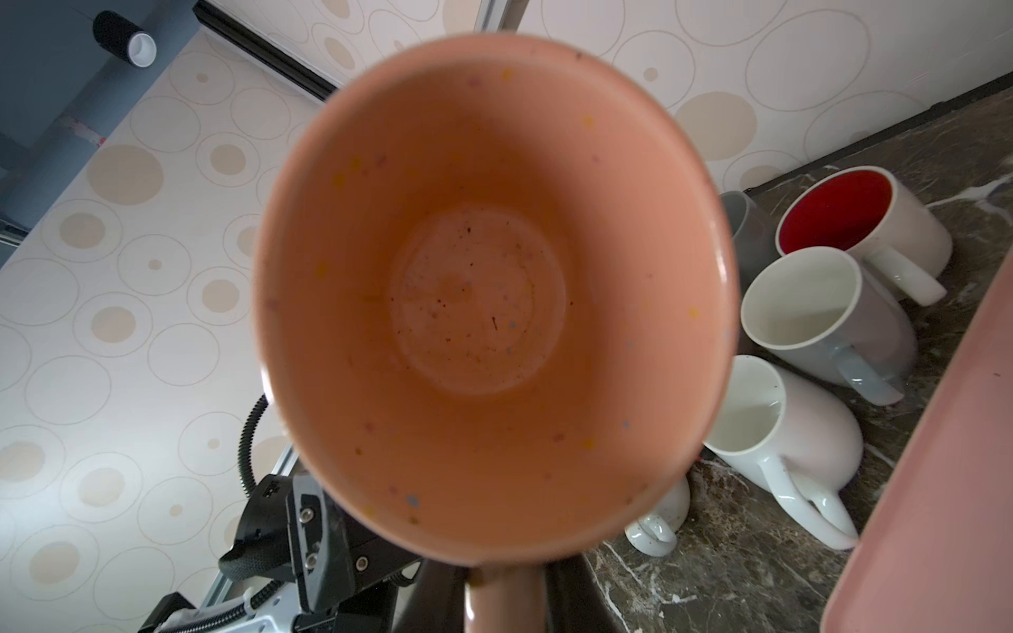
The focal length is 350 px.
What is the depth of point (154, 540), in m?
0.59
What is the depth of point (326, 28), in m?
0.62
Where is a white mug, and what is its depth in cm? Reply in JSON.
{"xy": [821, 313], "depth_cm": 30.6}
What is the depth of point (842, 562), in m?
0.26
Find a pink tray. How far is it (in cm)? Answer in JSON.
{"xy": [926, 576], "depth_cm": 21.9}
